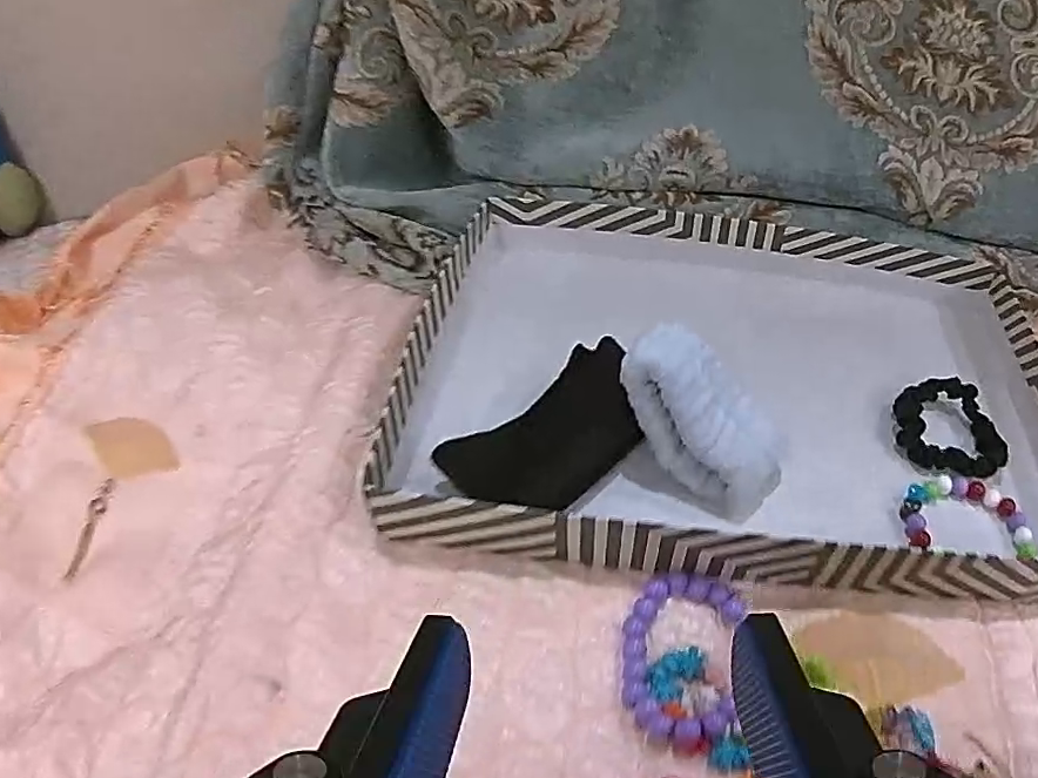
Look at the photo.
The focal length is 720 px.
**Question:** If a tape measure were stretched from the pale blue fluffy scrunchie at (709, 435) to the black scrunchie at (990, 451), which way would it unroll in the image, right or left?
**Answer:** Right.

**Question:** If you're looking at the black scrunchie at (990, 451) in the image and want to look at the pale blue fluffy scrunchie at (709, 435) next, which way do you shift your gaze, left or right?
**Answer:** Left.

